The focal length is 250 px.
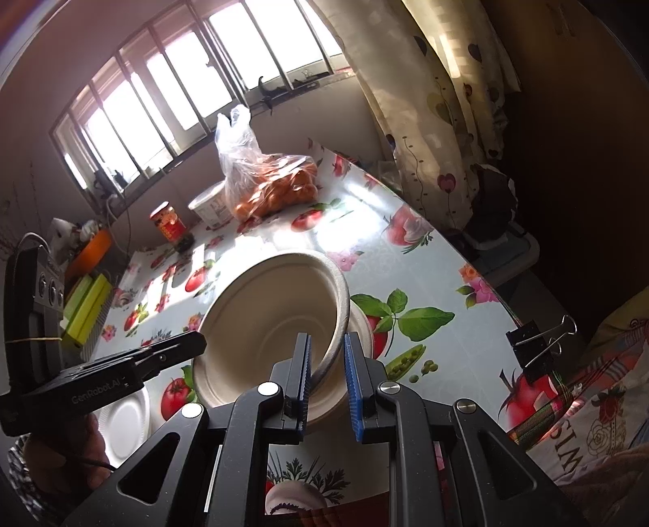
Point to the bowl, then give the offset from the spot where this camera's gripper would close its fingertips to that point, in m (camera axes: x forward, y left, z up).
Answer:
(276, 324), offset (0.075, 0.041, -0.005)

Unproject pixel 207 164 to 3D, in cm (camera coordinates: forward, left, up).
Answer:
(67.5, 37.1, 35.2)

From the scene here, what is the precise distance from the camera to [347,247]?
332 millimetres

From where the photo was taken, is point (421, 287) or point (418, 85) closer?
point (421, 287)

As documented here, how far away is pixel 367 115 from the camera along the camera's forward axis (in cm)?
65.1

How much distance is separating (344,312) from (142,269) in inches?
31.98

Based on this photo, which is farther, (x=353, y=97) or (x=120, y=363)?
(x=353, y=97)

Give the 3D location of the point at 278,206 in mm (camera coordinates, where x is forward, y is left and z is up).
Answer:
(493, 94, 141)

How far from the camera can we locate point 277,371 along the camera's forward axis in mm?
93

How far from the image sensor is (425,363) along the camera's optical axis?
18.7 cm

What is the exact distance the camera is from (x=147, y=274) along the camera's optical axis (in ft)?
2.056

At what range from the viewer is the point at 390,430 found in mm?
66

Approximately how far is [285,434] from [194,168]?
82.9 cm

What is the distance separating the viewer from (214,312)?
0.192 meters

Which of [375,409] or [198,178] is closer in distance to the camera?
[375,409]

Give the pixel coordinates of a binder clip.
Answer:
(540, 341)

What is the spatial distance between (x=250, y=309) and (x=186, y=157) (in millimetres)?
714

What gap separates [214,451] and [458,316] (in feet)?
0.698

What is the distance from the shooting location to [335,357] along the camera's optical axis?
0.388ft
